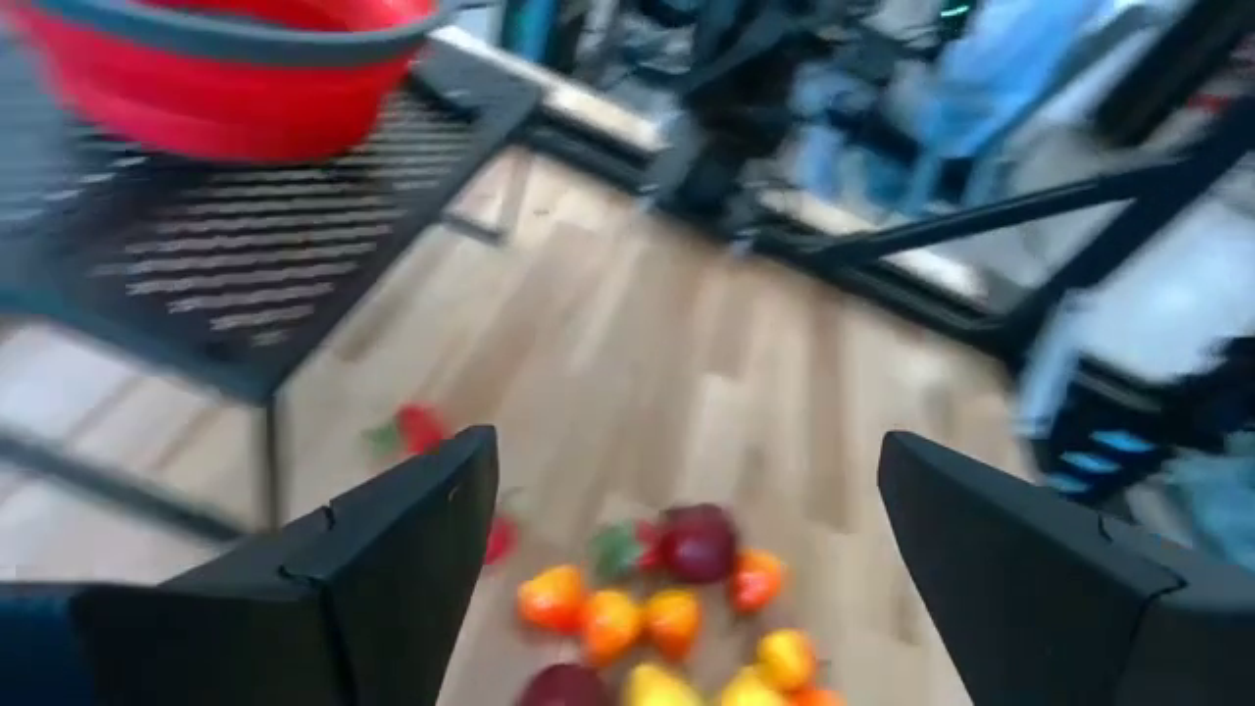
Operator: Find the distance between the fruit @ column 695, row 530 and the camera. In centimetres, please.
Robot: Its depth is about 37.7 centimetres.
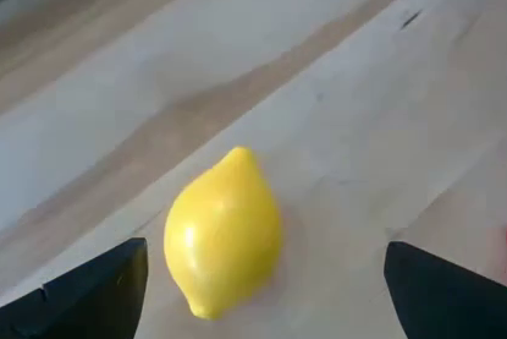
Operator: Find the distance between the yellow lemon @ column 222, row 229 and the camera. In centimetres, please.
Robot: Its depth is about 13.6 centimetres.
